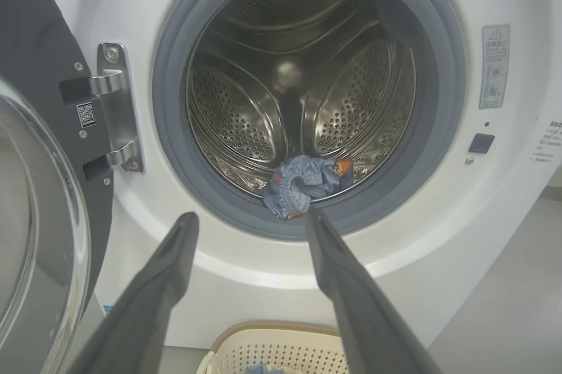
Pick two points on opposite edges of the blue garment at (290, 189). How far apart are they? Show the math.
True size ~ 13.0 cm
Edges: (266, 205), (336, 162)
Size in pixels = sqrt((336 - 266)**2 + (205 - 162)**2) = 82 px
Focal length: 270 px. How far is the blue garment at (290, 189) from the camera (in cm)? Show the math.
Depth = focal length * true size / size in pixels = 270 * 13.0 / 82 = 42.8 cm
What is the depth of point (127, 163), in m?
0.321
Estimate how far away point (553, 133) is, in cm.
27.1
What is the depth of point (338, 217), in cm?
37.5
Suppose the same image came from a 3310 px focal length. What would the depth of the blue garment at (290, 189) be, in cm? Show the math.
Depth = focal length * true size / size in pixels = 3310 * 13.0 / 82 = 524.8 cm
